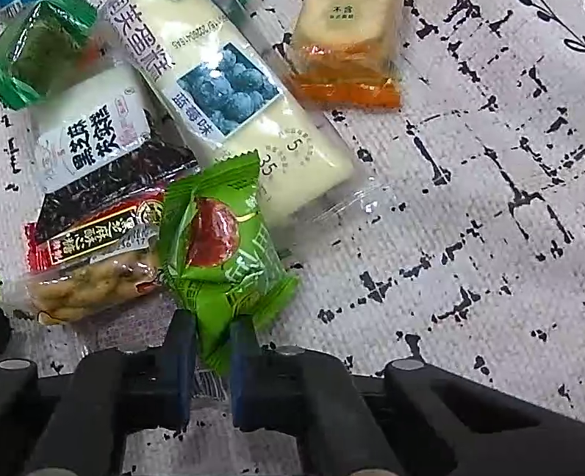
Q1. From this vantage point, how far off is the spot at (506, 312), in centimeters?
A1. 17.6

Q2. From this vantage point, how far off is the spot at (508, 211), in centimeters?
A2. 18.2

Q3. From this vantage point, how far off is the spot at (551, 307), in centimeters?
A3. 17.0

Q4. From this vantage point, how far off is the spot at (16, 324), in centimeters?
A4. 20.3

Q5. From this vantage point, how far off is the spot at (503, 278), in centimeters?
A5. 18.1

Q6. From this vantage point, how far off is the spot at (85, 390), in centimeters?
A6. 7.8

